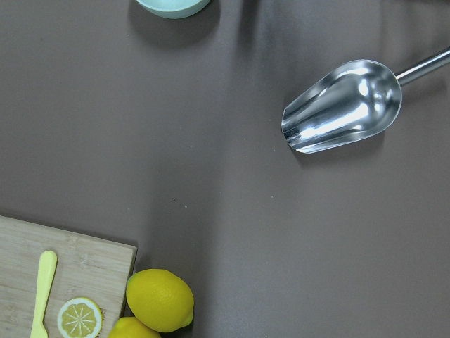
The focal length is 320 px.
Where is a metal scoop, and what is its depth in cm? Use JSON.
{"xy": [344, 105], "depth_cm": 41.7}
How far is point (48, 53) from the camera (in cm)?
47.5
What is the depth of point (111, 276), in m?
0.424
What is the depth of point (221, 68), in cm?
45.7
